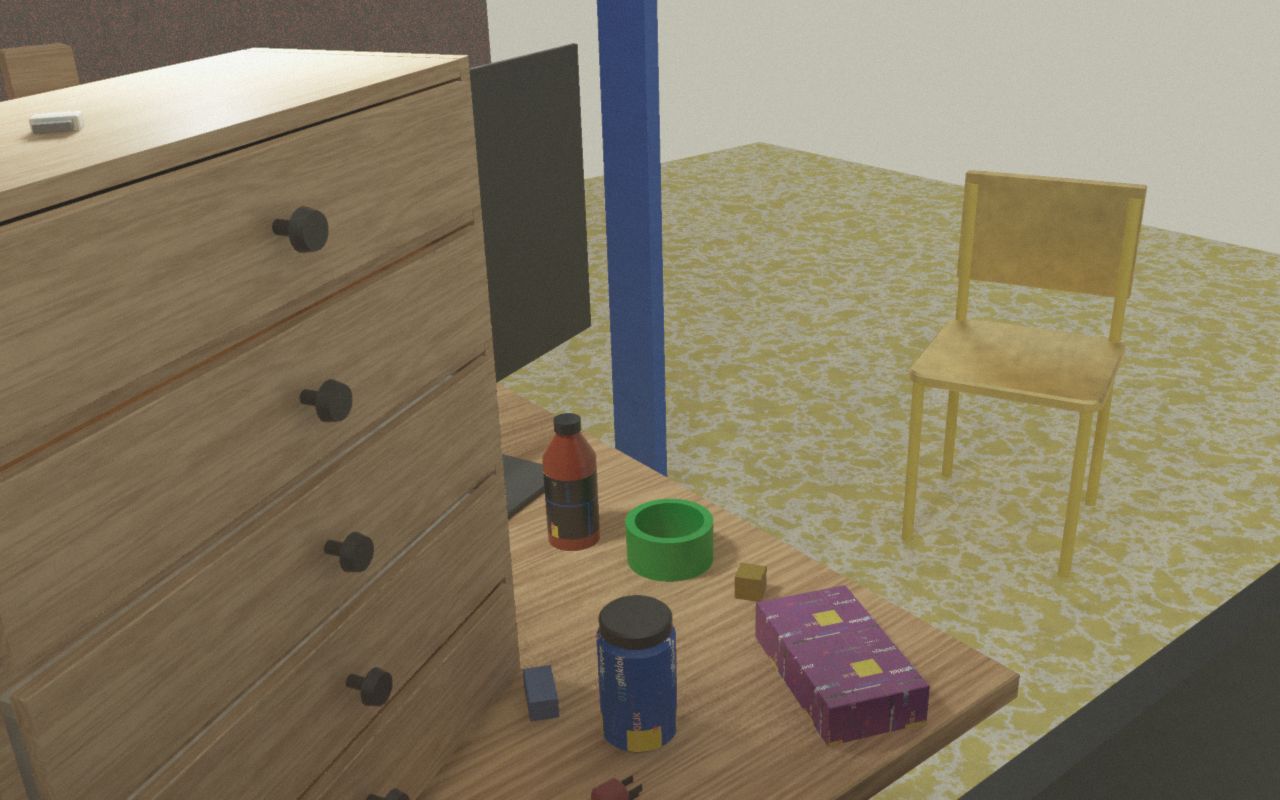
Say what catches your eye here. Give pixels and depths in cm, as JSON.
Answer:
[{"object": "bottle", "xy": [571, 487], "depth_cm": 128.5}, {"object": "plug", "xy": [56, 122], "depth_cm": 65.8}]

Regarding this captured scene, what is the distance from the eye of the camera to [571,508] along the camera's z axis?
4.252ft

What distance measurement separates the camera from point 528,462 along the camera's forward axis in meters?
1.497

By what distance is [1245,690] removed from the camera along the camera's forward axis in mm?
631

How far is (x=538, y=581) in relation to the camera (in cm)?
126.5

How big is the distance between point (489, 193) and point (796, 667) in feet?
2.135

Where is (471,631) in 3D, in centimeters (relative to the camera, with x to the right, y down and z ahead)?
(-14.3, 19.7, 100.1)

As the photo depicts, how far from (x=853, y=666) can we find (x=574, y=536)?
0.380 meters

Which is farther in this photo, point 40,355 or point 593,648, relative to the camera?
point 593,648

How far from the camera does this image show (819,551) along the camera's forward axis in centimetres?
292.9

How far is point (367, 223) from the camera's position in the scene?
0.785 metres

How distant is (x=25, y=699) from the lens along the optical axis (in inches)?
22.87

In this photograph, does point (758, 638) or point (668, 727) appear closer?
point (668, 727)

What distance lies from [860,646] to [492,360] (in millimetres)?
426

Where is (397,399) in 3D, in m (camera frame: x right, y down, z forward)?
(-0.174, 0.000, 0.848)

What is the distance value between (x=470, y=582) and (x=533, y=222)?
0.597 metres

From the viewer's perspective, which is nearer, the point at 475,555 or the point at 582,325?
the point at 475,555

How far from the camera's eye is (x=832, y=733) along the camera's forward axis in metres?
1.011
